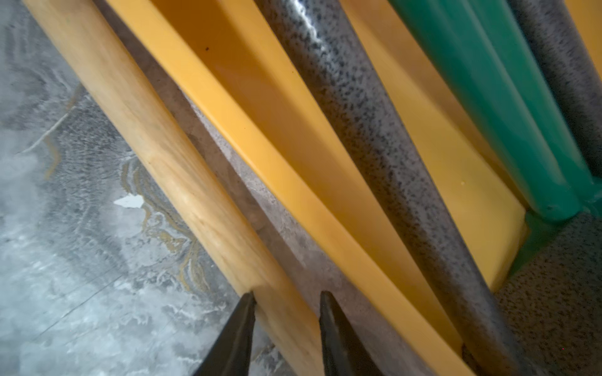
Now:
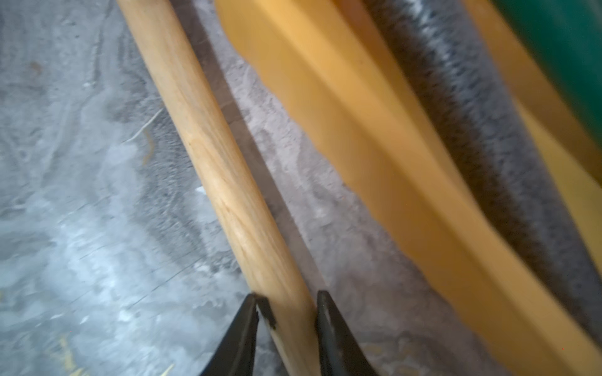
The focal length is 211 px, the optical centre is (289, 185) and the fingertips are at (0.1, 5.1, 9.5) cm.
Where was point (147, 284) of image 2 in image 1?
[57, 310]
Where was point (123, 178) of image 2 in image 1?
[21, 194]
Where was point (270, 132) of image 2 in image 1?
[198, 138]
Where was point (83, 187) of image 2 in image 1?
out of view
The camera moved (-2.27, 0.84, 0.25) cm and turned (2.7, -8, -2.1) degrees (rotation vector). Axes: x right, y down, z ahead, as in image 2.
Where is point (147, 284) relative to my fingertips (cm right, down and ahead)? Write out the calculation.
Match in image 1: (57, 310)
Lens distortion: small
With the camera's turn undone = (57, 310) rotated by (-2.7, 8, 2.1) degrees = (105, 299)
Disparity in x = 105 - 147 = -42 px
Pixels from centre = 105 - 289 = -184 px
Depth = (focal length * move right - pixels from centre * move ahead) / disparity = (211 * (-2.27) - (-184) * 0.25) / (-42) = (-478.97 - (-46)) / (-42) = -432.97 / (-42) = 10.3 cm
Right of the camera: about -6.9 cm
Down from the camera: about 4.5 cm
Offset = (right, down, depth) - fingertips = (-6.9, 4.5, 10.3) - (0.1, 5.1, 9.5) = (-7.0, -0.6, 0.8) cm
Between the fingers? no
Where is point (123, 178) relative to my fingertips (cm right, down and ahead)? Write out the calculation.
Match in image 1: (21, 194)
Lens distortion: small
With the camera's turn undone = (21, 194) rotated by (-2.7, 8, 2.1) degrees = (86, 194)
Disparity in x = 86 - 123 = -37 px
Pixels from centre = 86 - 289 = -203 px
Depth = (focal length * move right - pixels from centre * move ahead) / disparity = (211 * (-2.27) - (-203) * 0.25) / (-37) = (-478.97 - (-50.75)) / (-37) = -428.22 / (-37) = 11.6 cm
Right of the camera = (x - centre x) * depth / focal length = (123 - 289) * 11.6 / 211 = -9.1 cm
Down from the camera = (y - centre y) * depth / focal length = (178 - 185) * 11.6 / 211 = -0.4 cm
Offset = (right, down, depth) - fingertips = (-9.1, -0.4, 11.6) - (0.1, 5.1, 9.5) = (-9.2, -5.5, 2.1) cm
Between the fingers? no
